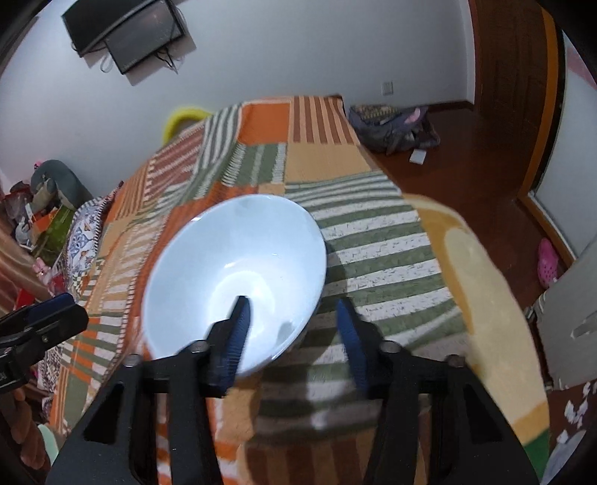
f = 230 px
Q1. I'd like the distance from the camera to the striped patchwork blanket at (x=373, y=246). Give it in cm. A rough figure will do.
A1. 18 cm from the camera.

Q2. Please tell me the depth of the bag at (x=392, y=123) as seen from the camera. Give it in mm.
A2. Around 990 mm.

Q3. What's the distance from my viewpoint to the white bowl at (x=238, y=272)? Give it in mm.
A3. I'd say 209 mm.

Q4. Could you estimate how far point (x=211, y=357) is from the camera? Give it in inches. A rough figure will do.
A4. Its depth is about 3 in.

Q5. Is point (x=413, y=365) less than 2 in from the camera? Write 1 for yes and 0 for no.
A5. 0

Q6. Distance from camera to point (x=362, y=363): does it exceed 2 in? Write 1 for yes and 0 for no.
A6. 1

